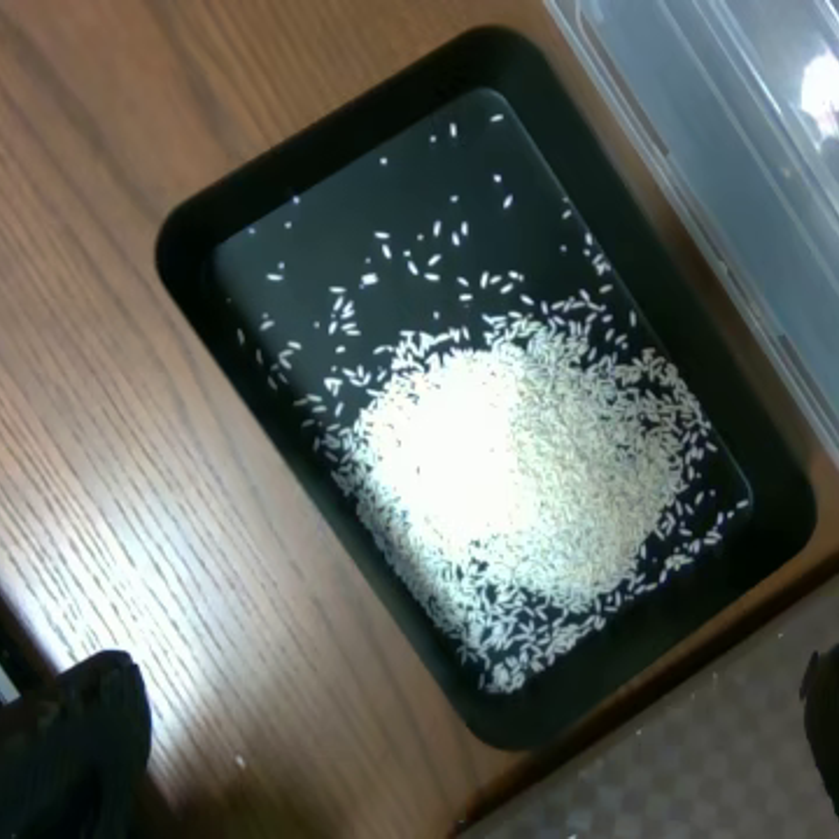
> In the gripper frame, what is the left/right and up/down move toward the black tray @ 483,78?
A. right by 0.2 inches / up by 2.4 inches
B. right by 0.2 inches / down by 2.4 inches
A
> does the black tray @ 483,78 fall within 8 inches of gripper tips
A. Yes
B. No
B
